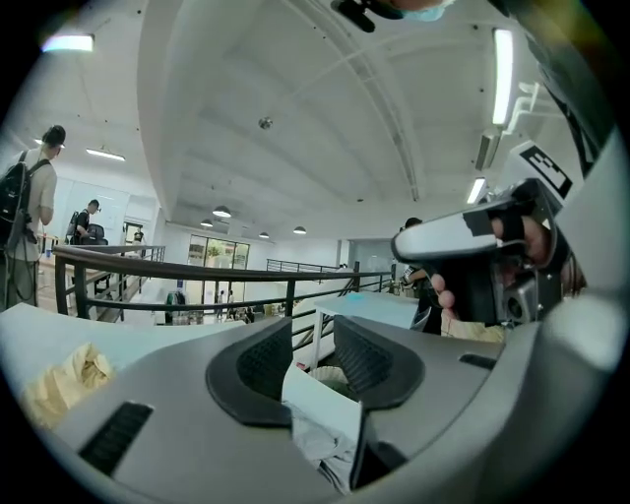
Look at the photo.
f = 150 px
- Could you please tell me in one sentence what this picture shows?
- It is a fisheye view from a gripper with black jaws, looking over a table towards a railing and a large, bright indoor space with several people in it.
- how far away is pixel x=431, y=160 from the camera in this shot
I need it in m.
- 2.50 meters
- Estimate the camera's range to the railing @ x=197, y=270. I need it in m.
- 0.69 meters
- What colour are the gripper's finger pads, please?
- The finger pads are black.
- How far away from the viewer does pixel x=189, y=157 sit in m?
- 2.93 meters
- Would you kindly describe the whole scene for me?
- The view is through a wide, round lens in a bright room with a white ceiling and several lights. Gripper jaws fill the lower part, with crumpled brown material on a pale table to the left and another hand-held device on the right. Beyond a dark railing, a person with a backpack stands on the left, and large windows can be seen in the background.
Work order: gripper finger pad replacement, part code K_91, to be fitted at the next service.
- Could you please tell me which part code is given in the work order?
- The part code given in the work order is K_91.
